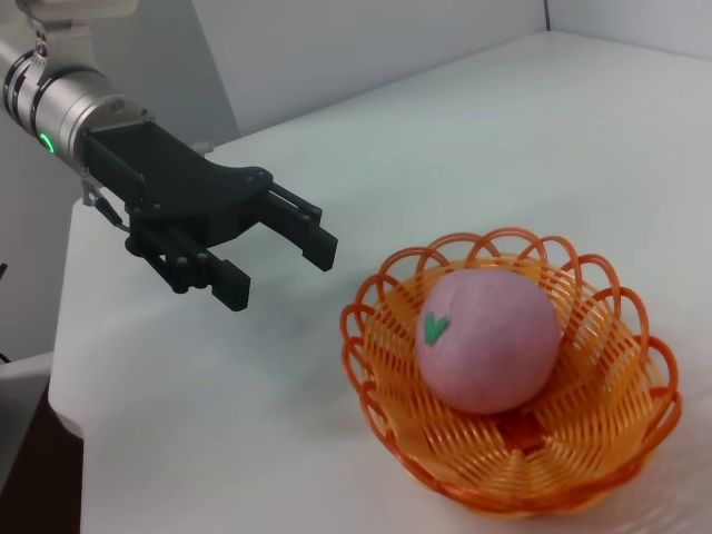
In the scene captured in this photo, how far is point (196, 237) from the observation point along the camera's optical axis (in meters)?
0.354

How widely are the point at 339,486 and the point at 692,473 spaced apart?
0.454 feet

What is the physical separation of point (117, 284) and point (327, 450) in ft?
0.934

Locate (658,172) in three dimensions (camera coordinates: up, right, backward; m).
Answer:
(0.064, 0.196, -0.451)

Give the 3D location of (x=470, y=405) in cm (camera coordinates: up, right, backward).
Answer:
(-5.7, 4.4, -28.1)

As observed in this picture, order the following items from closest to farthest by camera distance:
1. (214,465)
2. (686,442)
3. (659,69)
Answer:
(686,442)
(214,465)
(659,69)

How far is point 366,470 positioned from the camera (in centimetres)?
29.4

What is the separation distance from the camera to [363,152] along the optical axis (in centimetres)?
63.2

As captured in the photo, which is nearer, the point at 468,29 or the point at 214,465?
the point at 214,465

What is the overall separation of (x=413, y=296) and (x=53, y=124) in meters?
0.230

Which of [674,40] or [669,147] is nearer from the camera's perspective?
[669,147]

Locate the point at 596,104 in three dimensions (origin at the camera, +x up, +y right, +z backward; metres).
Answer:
(0.141, 0.200, -0.582)

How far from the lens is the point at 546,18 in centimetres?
80.7

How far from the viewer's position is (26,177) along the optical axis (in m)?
0.863

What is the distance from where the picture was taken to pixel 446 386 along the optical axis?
0.281 m

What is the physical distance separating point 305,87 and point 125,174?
1.464ft

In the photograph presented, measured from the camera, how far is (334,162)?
62.9 cm

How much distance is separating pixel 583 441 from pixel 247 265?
0.296m

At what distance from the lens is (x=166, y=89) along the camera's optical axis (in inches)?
34.74

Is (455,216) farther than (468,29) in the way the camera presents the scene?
No

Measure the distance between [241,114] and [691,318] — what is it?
1.892 ft

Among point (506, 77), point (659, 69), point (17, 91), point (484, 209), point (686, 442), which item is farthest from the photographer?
point (506, 77)

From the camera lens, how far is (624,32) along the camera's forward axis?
0.688 metres
